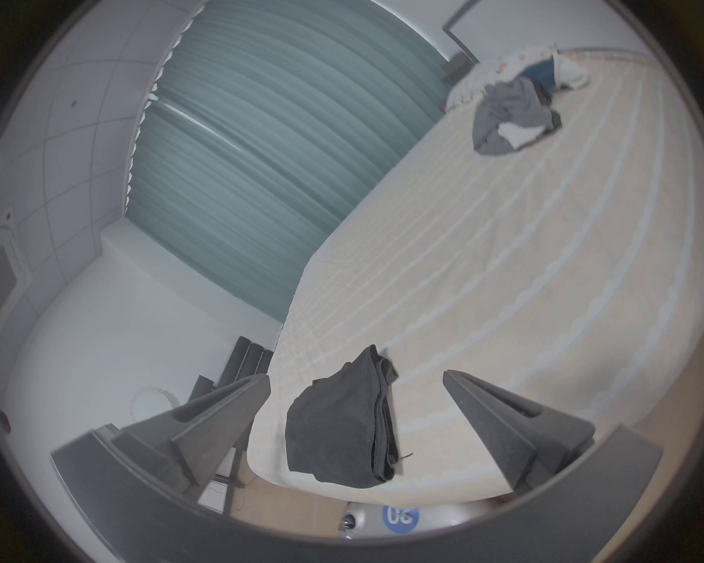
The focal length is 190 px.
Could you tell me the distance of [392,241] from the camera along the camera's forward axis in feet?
1.841

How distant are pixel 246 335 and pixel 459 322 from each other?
8.040 feet

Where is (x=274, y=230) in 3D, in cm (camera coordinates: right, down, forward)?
(-76.7, -51.2, 176.6)

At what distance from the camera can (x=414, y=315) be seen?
0.336 meters

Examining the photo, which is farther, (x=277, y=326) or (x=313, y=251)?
(x=277, y=326)

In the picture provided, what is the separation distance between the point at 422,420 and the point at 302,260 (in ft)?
6.283

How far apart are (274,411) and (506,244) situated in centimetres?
75.7

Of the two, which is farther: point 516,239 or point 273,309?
point 273,309

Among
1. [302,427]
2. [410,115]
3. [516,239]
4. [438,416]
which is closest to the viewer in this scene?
[438,416]

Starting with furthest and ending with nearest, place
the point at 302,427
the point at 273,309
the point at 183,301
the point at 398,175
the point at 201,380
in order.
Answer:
1. the point at 273,309
2. the point at 183,301
3. the point at 201,380
4. the point at 398,175
5. the point at 302,427

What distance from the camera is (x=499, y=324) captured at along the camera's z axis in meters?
0.203

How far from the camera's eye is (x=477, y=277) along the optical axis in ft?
0.879

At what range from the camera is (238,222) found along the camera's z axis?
1.703m

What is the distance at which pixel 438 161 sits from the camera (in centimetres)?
61.9

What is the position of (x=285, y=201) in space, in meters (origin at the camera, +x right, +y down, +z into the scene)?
(-0.605, -0.734, 1.597)

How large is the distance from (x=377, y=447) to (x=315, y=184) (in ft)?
5.636

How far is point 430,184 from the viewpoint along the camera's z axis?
56.9cm

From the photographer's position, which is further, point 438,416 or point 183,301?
point 183,301

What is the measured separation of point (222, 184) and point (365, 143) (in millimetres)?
1365

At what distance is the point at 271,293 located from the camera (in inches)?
89.34

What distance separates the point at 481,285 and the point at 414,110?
1.628 meters

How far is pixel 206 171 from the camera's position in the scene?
137.6cm

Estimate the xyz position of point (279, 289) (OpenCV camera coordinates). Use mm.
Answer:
(-875, 92, 2224)
